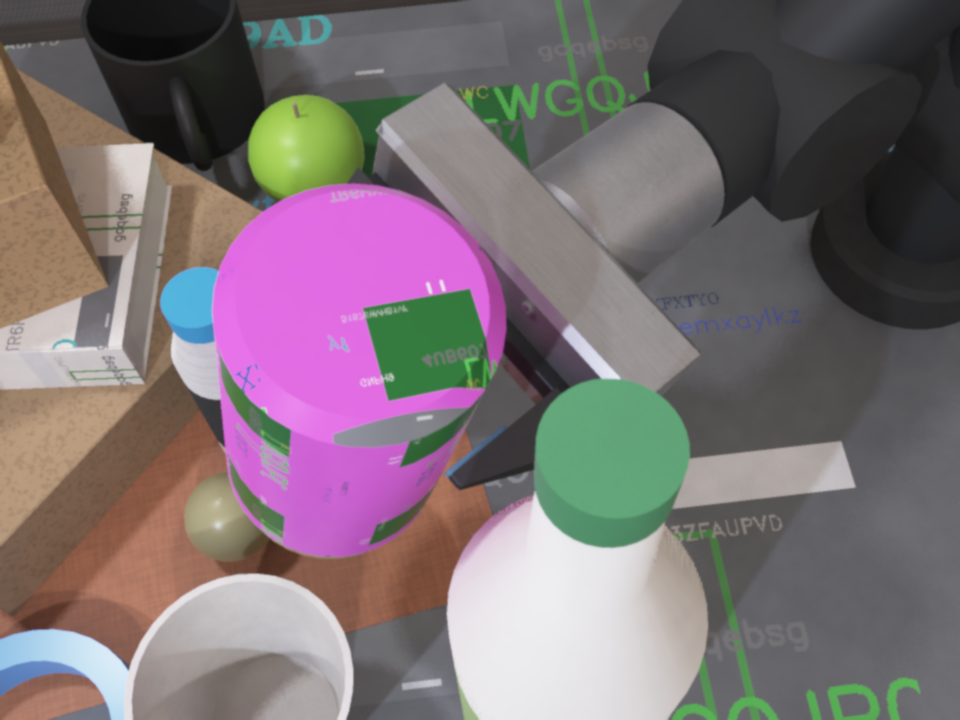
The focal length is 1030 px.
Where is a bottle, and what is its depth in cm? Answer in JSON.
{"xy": [584, 572], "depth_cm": 22.6}
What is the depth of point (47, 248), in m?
0.44
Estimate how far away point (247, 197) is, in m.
0.61
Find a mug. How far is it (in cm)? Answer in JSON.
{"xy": [181, 79], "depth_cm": 56.6}
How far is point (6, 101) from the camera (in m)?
0.44
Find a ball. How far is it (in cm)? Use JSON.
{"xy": [221, 522], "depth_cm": 47.2}
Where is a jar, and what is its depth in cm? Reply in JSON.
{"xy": [350, 362], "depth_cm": 27.3}
